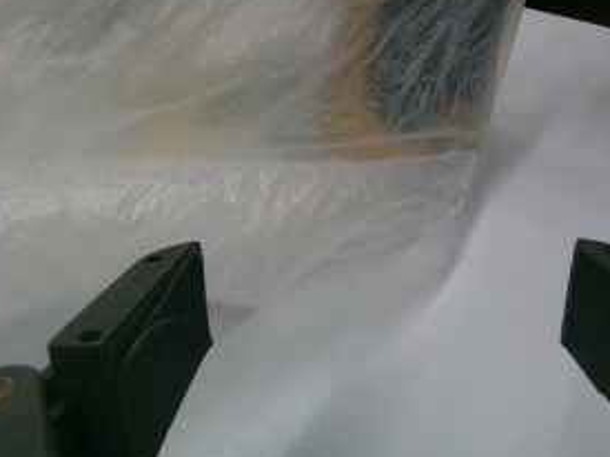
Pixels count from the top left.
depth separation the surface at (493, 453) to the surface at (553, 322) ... 4.1 cm.
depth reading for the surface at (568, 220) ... 24.3 cm.
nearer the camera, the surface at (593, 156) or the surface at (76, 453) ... The surface at (76, 453).
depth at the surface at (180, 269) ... 8.7 cm.
